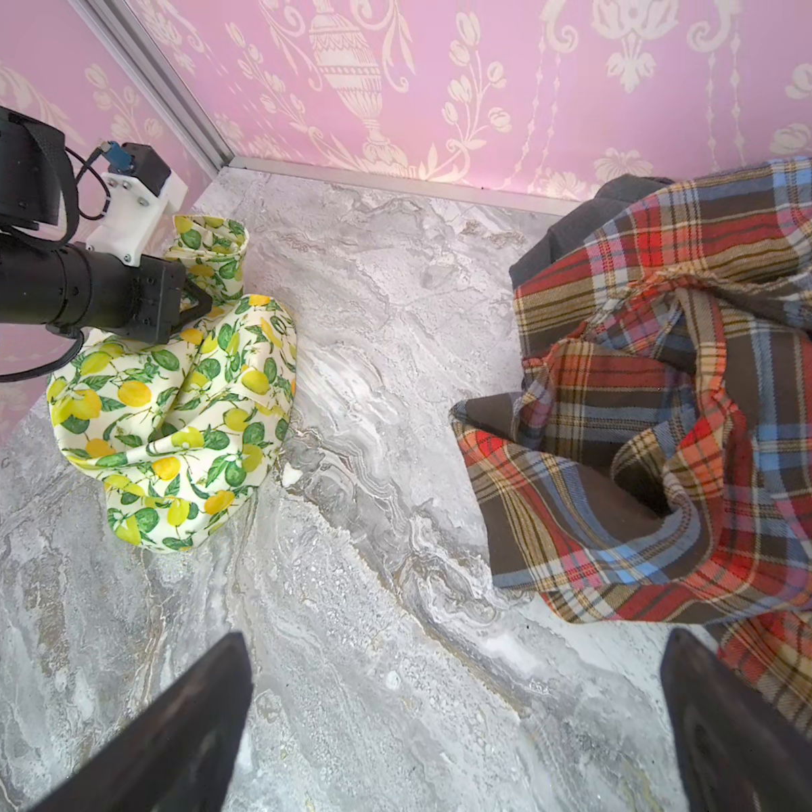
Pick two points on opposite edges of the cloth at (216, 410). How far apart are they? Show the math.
True size ≈ 15.9 cm
Edge pixels: (129, 341), (275, 456)
Size in pixels = √((275 - 129)² + (456 - 341)²) = 186 px
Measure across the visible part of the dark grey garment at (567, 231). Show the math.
True size ≈ 11.0 cm
Edge pixels: (510, 271), (647, 177)
Size in pixels = √((647 - 510)² + (271 - 177)²) = 166 px
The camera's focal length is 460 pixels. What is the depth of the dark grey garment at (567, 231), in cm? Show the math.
Distance from the camera = focal length · true size / size in pixels = 460 · 11.0 / 166 = 30.5 cm
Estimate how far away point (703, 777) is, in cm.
8.0
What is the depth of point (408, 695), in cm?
29.9
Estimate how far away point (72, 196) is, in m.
0.312
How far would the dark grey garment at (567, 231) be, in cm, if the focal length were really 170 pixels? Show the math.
Distance from the camera = focal length · true size / size in pixels = 170 · 11.0 / 166 = 11.3 cm
